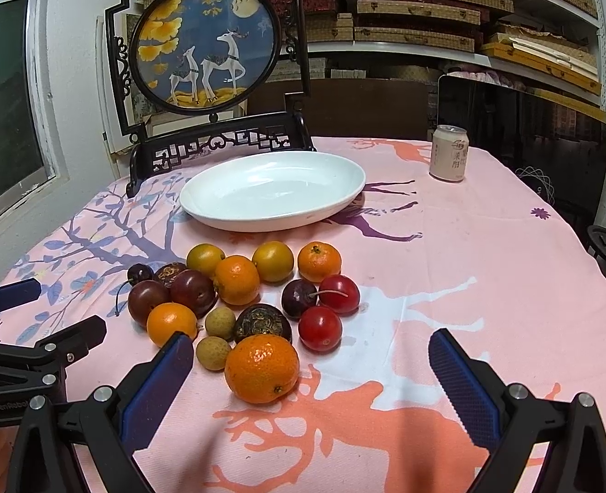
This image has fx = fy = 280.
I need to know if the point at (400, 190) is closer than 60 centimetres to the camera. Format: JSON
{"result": true}
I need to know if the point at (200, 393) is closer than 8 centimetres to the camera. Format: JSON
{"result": false}
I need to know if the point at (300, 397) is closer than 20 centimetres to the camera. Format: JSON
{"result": true}
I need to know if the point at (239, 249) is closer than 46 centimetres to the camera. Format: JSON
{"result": true}
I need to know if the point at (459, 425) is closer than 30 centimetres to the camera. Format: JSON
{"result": true}
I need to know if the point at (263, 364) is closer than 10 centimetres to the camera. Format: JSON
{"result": false}
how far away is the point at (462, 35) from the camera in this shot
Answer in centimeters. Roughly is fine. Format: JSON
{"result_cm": 82}
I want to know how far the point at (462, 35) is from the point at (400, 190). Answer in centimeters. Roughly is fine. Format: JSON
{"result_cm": 109}
